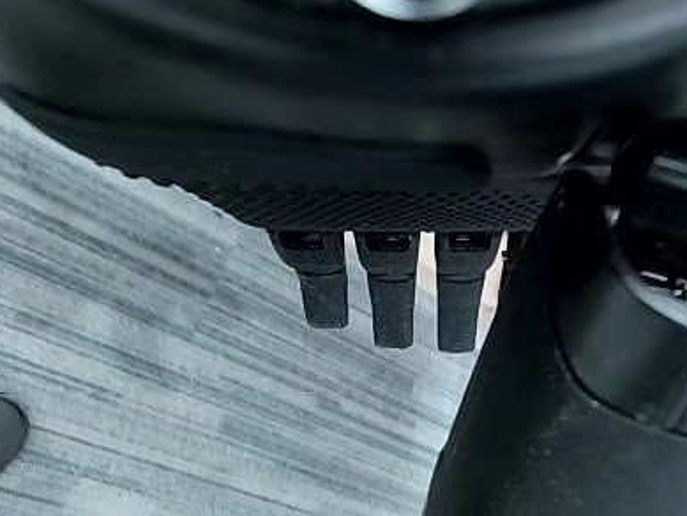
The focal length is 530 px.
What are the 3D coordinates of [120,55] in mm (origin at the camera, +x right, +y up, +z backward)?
(-19, 17, -53)

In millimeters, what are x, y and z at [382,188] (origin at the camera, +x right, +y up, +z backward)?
(5, 9, -70)

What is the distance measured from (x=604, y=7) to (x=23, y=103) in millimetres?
57

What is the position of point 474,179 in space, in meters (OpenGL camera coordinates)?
(0.016, 0.010, -0.065)

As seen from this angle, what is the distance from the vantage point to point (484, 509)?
0.186 feet

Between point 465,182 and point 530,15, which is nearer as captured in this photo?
point 530,15

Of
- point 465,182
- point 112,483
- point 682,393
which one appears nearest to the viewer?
point 682,393

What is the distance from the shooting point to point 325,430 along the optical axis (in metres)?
0.668

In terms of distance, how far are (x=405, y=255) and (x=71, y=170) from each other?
0.561m

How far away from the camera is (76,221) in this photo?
0.611 metres

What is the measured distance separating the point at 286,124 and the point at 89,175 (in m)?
0.620

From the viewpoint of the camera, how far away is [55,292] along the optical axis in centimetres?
59.3

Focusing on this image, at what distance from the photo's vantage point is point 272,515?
62.9cm

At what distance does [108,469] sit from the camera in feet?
1.909

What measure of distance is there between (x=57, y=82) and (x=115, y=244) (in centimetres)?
59.8

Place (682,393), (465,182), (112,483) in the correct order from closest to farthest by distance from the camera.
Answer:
(682,393) → (465,182) → (112,483)

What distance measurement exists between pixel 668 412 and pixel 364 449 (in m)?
0.680

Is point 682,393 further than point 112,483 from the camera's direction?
No

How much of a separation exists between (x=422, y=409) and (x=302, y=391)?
0.569ft

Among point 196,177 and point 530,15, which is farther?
point 196,177

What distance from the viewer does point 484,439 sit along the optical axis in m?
0.057

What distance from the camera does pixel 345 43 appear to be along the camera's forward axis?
4.9cm

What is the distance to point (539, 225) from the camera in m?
0.059
